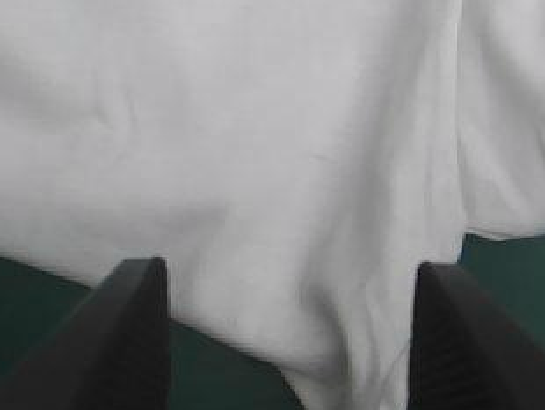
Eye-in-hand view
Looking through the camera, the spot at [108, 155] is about 25.1cm away.
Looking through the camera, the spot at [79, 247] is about 25.4cm away.
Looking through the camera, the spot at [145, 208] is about 25.2cm away.
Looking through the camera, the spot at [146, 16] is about 25.1cm away.
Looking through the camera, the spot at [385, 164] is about 24.9cm away.
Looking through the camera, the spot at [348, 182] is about 24.9cm away.
